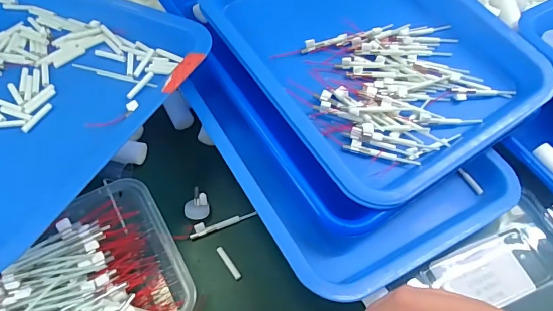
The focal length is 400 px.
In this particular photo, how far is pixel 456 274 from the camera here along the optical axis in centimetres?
32.2

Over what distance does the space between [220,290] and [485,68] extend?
0.324 meters

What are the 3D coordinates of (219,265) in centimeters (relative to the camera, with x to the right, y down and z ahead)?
(-4.7, 9.1, 32.7)

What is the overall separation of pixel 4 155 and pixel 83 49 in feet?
0.411

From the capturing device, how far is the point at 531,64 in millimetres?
346

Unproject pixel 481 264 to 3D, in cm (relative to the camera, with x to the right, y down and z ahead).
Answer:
(17.0, 9.0, 32.8)

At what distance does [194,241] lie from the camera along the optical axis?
0.337m

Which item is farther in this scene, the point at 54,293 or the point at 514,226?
the point at 514,226

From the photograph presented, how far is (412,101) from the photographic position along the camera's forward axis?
1.168ft

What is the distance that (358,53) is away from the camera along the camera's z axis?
1.213 ft

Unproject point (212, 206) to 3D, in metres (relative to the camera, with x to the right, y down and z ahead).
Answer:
(-0.057, 0.046, 0.358)

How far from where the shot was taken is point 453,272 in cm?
32.3

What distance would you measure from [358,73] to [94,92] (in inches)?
9.18

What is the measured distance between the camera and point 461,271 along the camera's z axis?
0.323 m

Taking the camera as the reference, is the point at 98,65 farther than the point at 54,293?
Yes

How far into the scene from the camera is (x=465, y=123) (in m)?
0.350

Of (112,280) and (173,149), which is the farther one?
(173,149)

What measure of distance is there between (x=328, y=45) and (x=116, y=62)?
7.74 inches

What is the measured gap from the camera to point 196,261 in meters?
0.329

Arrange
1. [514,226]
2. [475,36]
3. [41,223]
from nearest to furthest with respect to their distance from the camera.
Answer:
1. [41,223]
2. [514,226]
3. [475,36]

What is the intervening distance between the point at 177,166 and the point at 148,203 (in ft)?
0.307

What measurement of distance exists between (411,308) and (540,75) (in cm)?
27.1

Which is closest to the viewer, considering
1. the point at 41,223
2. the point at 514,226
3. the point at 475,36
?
the point at 41,223
